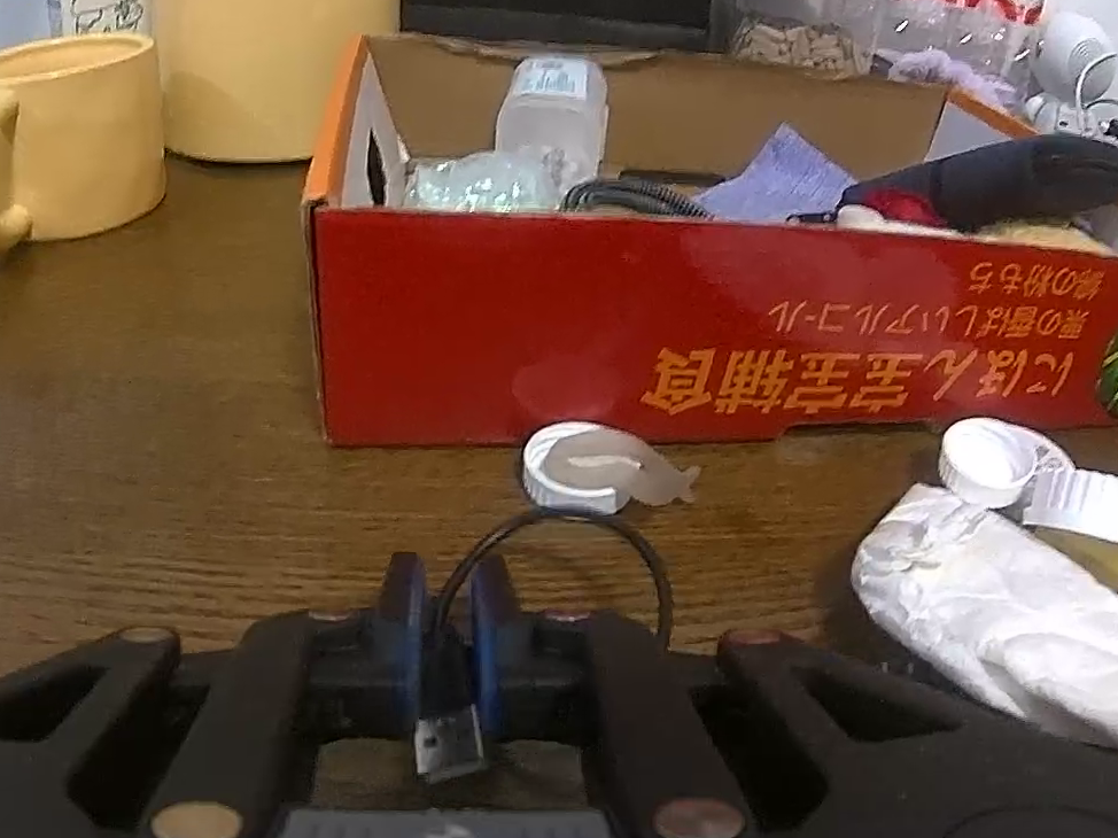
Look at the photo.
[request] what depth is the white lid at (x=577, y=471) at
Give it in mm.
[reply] 214 millimetres.
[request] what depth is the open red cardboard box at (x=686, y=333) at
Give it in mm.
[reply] 215 millimetres.
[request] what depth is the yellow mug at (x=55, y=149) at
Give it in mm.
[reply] 327 millimetres.
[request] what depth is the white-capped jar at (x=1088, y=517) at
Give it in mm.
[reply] 168 millimetres.
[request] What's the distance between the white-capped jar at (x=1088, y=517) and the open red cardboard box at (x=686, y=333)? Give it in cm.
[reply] 11.8 centimetres.
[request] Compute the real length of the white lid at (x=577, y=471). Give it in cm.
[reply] 4.6 centimetres.
